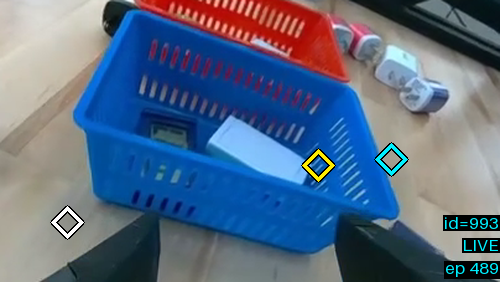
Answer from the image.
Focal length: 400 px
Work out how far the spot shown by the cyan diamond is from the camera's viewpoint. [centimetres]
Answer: 33.9
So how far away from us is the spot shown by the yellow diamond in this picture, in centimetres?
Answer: 26.2
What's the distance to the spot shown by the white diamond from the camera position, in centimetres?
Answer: 18.0
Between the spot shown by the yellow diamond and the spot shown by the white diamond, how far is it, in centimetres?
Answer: 15.4
